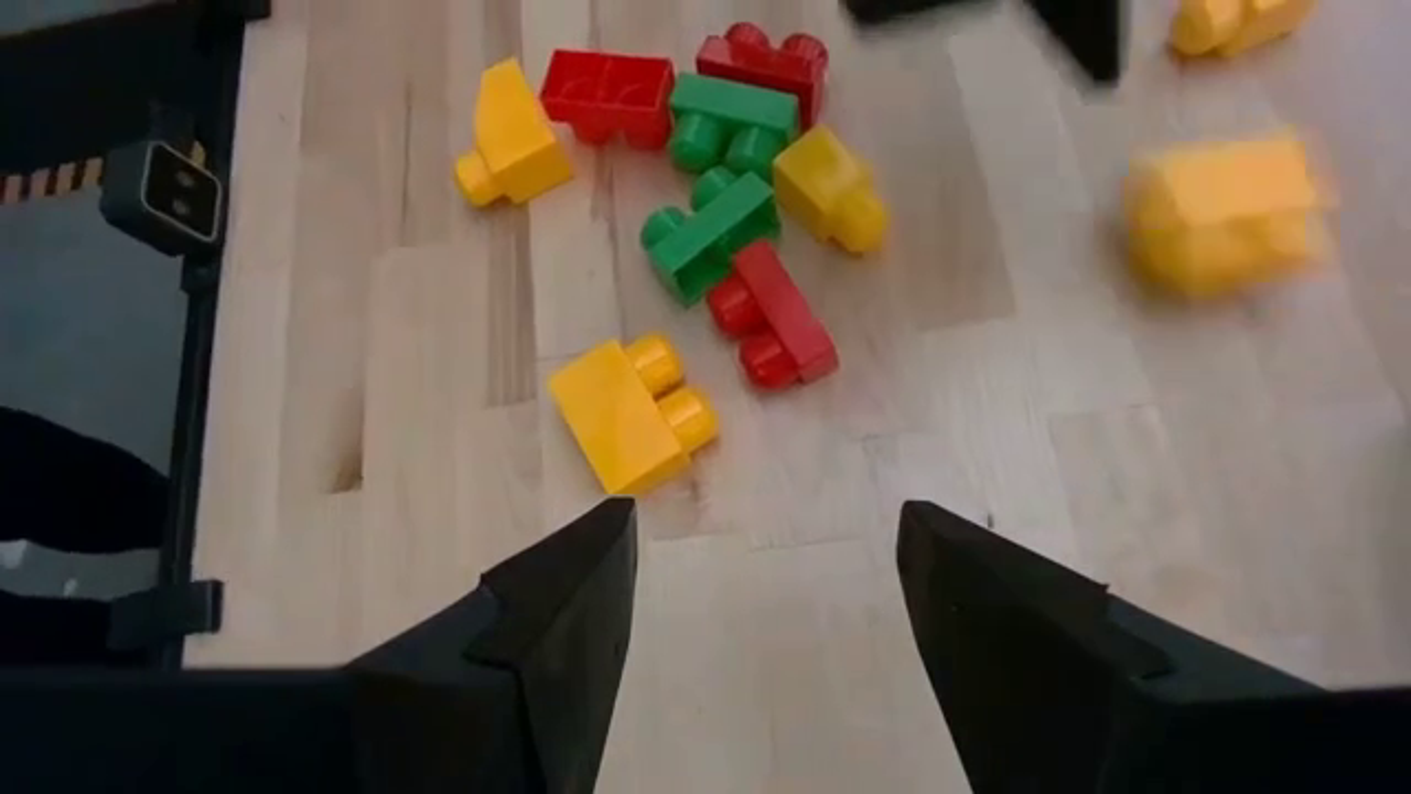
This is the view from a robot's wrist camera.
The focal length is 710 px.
<question>Working up from the photo's lower edge, would the green studded plastic brick @ x=737, y=120 be met later than the red block @ x=757, y=301?</question>
<answer>yes</answer>
<question>From the viewpoint of someone facing the lens, which side is the yellow block @ x=516, y=164 on when compared to the green studded plastic brick @ x=737, y=120, left or right?</question>
<answer>right</answer>
<question>If this image were a map with north pointing up, which of the yellow block @ x=516, y=164 or the red block @ x=757, y=301 would lie further north?</question>
<answer>the yellow block</answer>
<question>Measuring each object's horizontal distance from the right edge of the image, which is farther, the yellow block @ x=516, y=164 or the green studded plastic brick @ x=737, y=120?</question>
<answer>the yellow block</answer>
